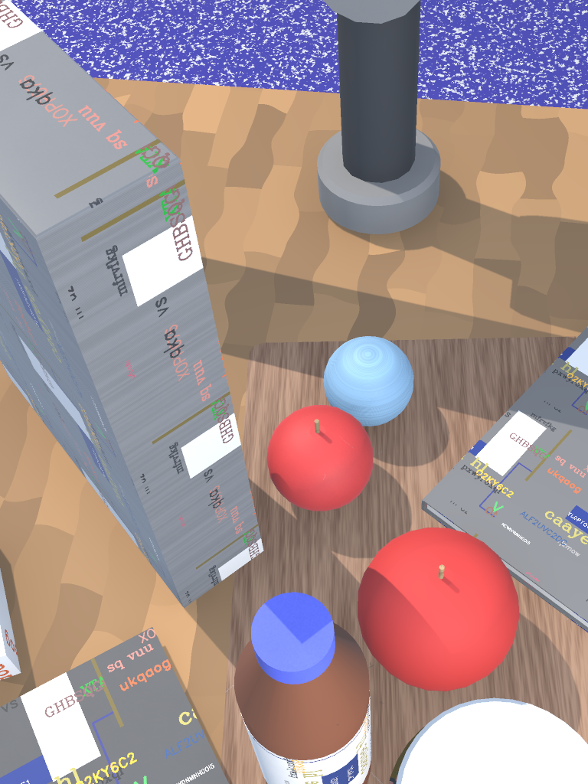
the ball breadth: 0.051 meters
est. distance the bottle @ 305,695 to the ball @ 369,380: 0.233 meters
